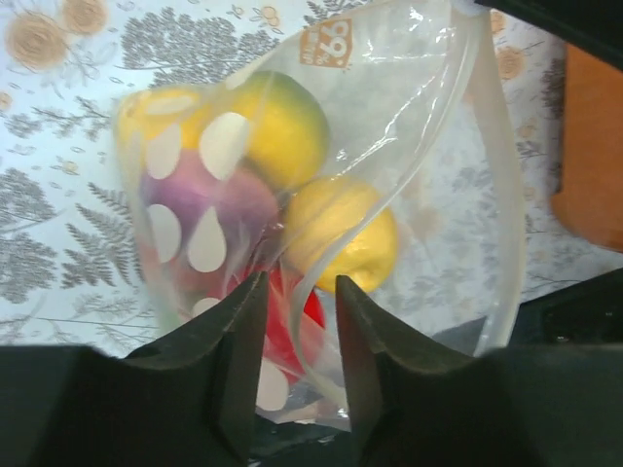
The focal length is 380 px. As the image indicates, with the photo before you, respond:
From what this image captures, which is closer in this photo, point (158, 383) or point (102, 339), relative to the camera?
point (158, 383)

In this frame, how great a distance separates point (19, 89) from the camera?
11.19 inches

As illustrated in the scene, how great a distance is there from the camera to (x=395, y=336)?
0.086m

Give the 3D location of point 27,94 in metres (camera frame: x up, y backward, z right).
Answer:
(0.108, -0.286, -0.209)

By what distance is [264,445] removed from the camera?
0.367m

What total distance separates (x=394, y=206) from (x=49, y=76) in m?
0.303

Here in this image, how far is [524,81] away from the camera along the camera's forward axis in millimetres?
367

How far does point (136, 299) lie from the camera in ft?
1.060

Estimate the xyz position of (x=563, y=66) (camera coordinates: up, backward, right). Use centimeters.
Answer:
(16.9, -37.3, 25.7)

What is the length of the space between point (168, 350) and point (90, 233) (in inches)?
10.92

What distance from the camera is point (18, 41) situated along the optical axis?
0.919 feet

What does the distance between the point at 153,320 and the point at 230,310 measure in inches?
10.07

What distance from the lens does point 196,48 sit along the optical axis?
305 millimetres

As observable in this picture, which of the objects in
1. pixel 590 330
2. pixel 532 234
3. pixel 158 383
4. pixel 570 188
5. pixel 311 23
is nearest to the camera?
pixel 158 383

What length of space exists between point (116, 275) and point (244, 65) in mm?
205

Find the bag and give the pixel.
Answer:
[438,146]

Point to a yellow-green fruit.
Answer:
(277, 127)

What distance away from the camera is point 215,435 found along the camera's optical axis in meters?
0.068

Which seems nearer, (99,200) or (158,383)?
(158,383)
